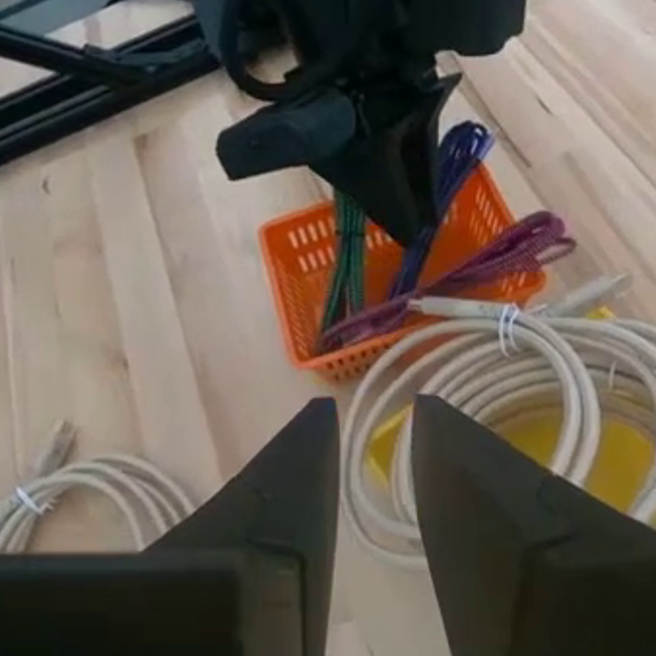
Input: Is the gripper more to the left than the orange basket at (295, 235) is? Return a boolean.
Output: false
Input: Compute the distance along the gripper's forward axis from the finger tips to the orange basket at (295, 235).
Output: approx. 12.6in
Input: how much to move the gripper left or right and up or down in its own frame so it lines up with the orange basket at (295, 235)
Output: 1.1in left, then 1.7in down
